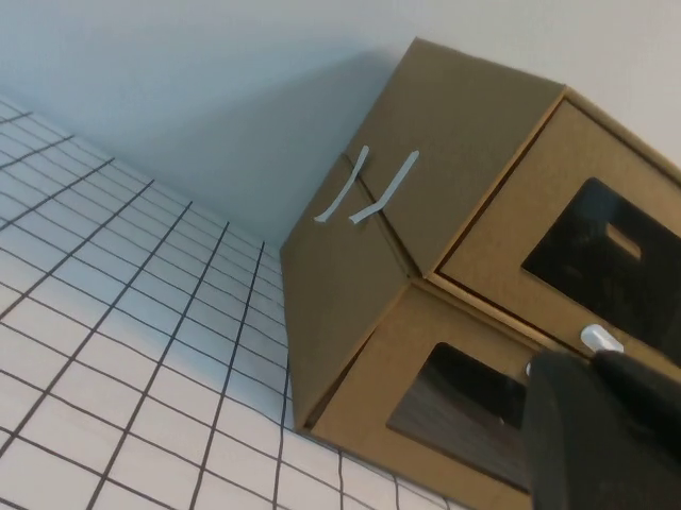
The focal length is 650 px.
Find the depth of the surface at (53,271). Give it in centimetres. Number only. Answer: 46.7
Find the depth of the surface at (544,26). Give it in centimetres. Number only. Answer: 65.9
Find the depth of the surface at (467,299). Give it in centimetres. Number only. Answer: 41.7
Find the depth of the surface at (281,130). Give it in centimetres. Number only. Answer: 71.3
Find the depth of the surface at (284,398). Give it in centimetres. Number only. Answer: 48.8
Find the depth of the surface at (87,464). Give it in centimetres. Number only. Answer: 33.4
